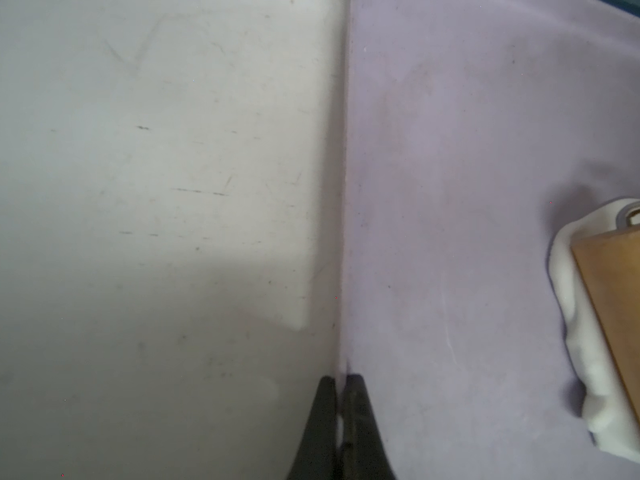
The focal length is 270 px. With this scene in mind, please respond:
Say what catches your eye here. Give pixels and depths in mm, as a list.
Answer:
- dough [571,315]: 112 mm

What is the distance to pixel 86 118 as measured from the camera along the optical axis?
0.296 ft

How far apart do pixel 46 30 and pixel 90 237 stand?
0.065m

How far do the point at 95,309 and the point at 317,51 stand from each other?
11.5 cm

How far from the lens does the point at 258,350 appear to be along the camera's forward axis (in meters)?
0.096

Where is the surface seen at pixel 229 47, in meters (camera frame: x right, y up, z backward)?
(-0.033, 0.068, -0.102)

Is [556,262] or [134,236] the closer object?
[134,236]

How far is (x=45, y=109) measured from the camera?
0.289ft

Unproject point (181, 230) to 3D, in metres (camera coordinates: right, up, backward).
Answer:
(-0.046, 0.003, -0.093)

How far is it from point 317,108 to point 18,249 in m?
0.103

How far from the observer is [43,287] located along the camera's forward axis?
85 millimetres

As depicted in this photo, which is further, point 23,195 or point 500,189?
point 500,189

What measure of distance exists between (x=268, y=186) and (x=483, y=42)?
0.402 ft

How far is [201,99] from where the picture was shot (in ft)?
0.321

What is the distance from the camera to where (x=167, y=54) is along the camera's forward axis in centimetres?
9.7

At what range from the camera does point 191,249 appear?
93 mm

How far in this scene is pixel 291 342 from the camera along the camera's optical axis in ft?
0.322

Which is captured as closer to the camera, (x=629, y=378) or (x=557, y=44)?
(x=629, y=378)
